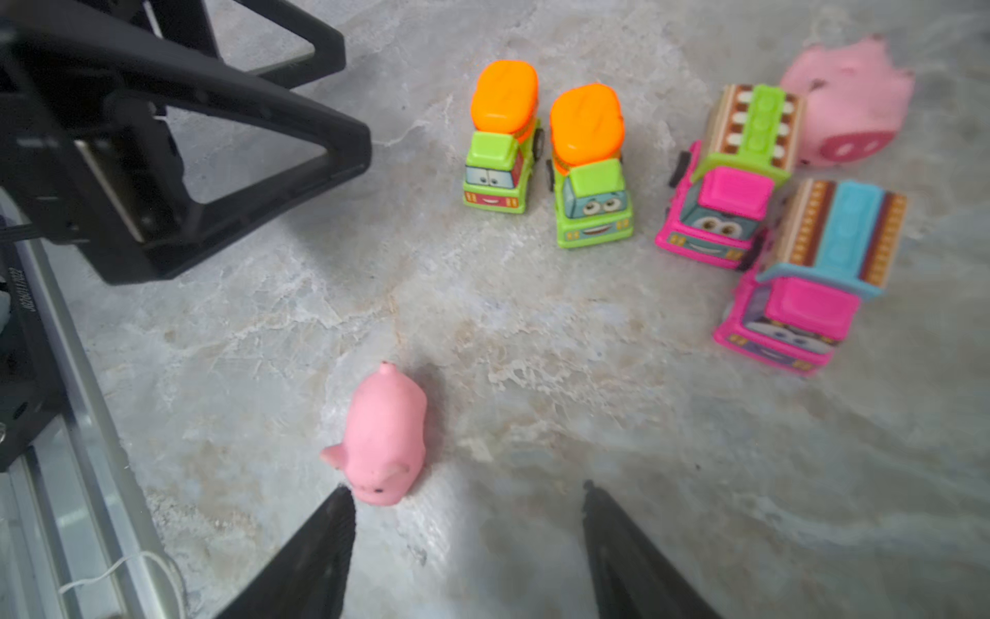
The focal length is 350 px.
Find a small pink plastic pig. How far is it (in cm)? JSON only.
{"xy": [379, 454], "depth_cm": 12.4}
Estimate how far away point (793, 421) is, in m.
0.117
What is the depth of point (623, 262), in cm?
14.4
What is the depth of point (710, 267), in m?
0.135
